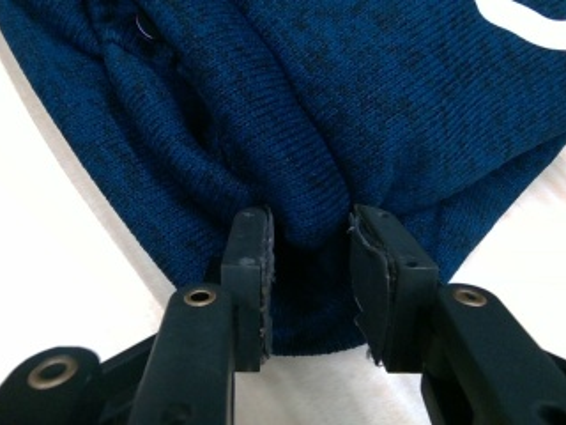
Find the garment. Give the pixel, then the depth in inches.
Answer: 345,98, 4.2 inches
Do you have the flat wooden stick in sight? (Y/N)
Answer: N
